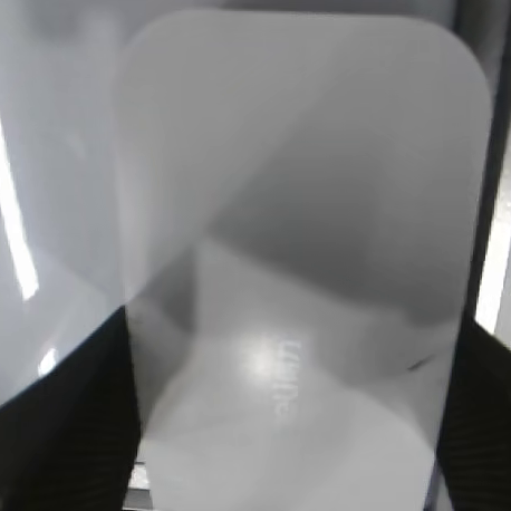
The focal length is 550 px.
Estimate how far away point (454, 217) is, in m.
0.094
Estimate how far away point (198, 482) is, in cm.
12.1
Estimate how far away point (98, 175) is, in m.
0.131
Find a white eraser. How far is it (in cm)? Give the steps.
Position in the image: (300, 175)
Edge pixels: (131, 260), (469, 260)
Span in pixels = 469 - 131 = 338 px
True span: about 6.1 cm
Distance from the camera = focal length * true span / span in pixels = 550 * 6.1 / 338 = 9.9 cm
